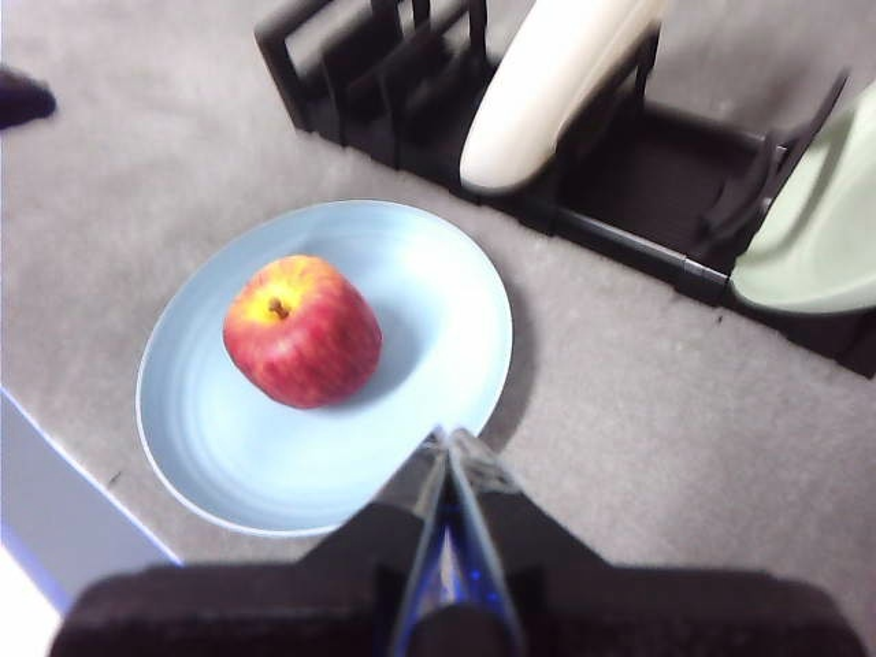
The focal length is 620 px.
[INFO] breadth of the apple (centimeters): 7.6
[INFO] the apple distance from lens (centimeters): 27.7
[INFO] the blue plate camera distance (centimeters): 31.2
